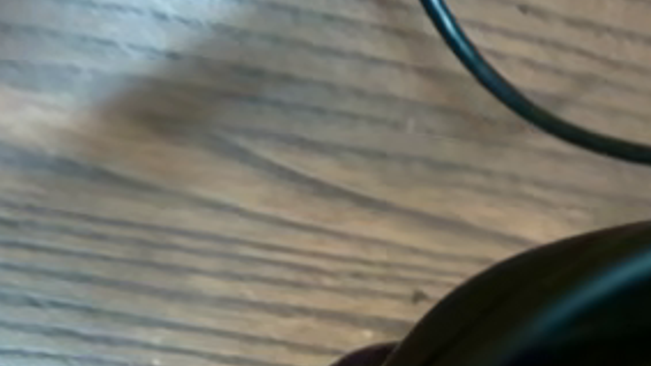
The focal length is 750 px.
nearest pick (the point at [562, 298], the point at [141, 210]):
point at [562, 298]
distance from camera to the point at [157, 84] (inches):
6
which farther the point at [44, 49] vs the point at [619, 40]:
point at [619, 40]
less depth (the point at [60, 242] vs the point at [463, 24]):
point at [60, 242]
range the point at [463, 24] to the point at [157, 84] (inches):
3
